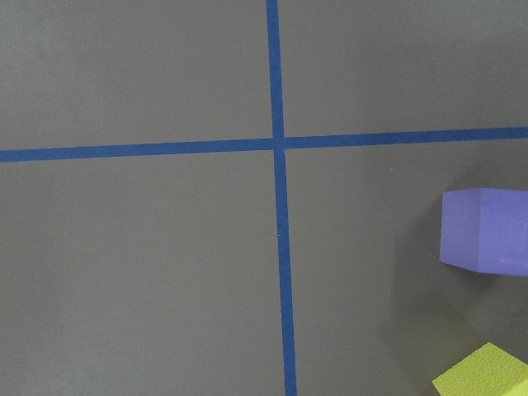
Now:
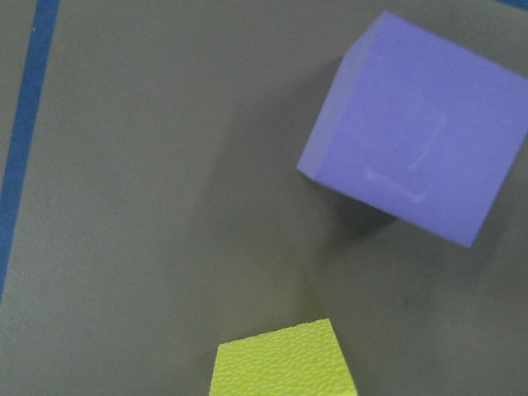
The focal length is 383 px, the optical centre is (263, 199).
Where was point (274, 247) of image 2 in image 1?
[442, 310]
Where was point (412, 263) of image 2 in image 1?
[522, 292]
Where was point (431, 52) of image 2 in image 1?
[507, 199]
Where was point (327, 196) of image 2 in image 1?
[461, 271]
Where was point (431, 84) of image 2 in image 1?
[513, 212]
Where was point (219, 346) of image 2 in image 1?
[433, 381]
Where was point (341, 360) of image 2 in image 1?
[516, 360]
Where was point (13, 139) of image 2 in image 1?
[281, 298]
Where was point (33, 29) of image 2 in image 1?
[278, 236]
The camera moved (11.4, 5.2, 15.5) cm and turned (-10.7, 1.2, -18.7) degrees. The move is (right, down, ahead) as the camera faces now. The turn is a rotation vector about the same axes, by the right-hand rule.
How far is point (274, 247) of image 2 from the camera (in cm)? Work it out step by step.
Match in image 1: (442, 310)
Lens distortion: small
With the camera's turn undone = (442, 310) rotated by (10.7, -1.2, 18.7) degrees = (393, 283)
Shift in x = 393 - 274 = 119 px
Pixels from centre = 393 - 263 = 130 px
Depth = (focal length × move right - pixels from centre × move ahead) / shift = (383 × 11.4 - 130 × 15.5) / 119 = (4366.2 - 2015) / 119 = 2351.2 / 119 = 19.8 cm
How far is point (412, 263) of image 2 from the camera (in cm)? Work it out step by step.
Match in image 1: (522, 292)
Lens distortion: small
With the camera's turn undone = (522, 292) rotated by (10.7, -1.2, 18.7) degrees = (470, 291)
Shift in x = 470 - 412 = 58 px
Pixels from centre = 470 - 263 = 207 px
Depth = (focal length × move right - pixels from centre × move ahead) / shift = (383 × 11.4 - 207 × 15.5) / 58 = (4366.2 - 3208.5) / 58 = 1157.7 / 58 = 20.0 cm
